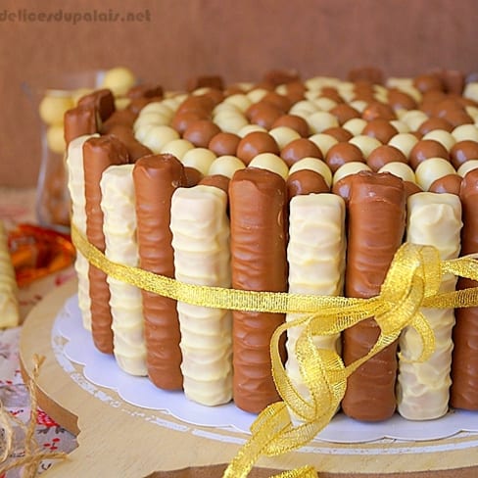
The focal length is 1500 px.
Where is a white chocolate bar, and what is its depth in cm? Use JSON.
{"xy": [436, 370], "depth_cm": 60.8}
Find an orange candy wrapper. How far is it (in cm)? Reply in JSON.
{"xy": [38, 252], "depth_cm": 81.1}
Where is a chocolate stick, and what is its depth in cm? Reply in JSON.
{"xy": [366, 282], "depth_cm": 59.0}
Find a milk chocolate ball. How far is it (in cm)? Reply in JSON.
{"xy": [343, 155], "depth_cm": 64.7}
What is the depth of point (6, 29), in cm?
89.5
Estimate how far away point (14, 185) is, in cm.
94.0
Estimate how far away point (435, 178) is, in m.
0.627
